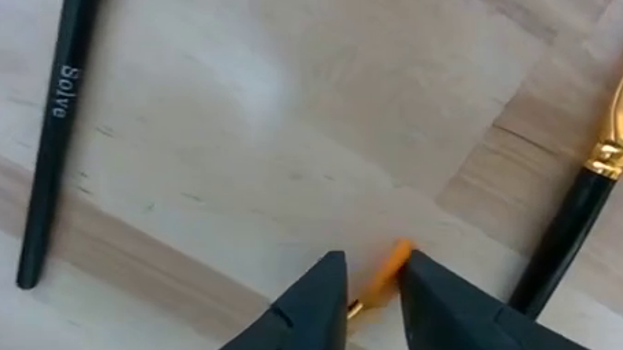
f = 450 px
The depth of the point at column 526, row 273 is 0.106 meters.
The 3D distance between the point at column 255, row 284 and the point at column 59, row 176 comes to 0.054 meters.
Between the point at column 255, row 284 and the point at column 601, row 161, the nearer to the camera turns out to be the point at column 601, row 161.
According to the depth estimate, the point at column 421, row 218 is 0.107 meters from the camera.
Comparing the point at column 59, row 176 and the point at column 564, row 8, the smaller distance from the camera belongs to the point at column 564, row 8.
